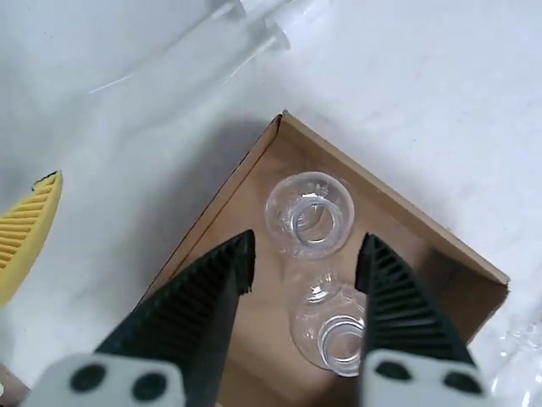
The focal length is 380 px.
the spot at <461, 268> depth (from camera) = 0.254 metres
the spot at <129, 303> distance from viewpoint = 0.260 metres
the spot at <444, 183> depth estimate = 0.262 metres
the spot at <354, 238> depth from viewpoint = 0.259 metres
